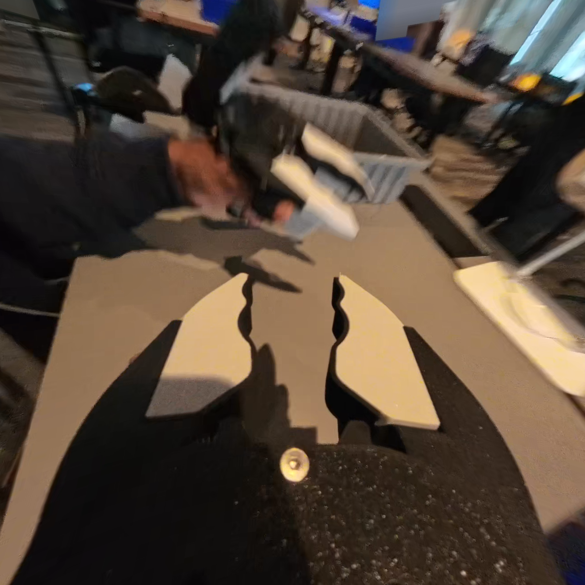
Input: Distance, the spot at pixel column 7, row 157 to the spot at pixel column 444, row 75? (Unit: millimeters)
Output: Roughly 3013mm.
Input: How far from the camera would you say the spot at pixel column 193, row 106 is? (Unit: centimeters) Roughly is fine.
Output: 20cm from the camera.
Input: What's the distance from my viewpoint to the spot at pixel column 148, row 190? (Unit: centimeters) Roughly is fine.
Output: Close to 25cm.
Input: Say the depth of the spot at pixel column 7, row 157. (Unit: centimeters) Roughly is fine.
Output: About 22cm.
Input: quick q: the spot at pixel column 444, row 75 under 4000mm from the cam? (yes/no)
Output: yes
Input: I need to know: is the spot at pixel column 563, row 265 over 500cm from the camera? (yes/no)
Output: no
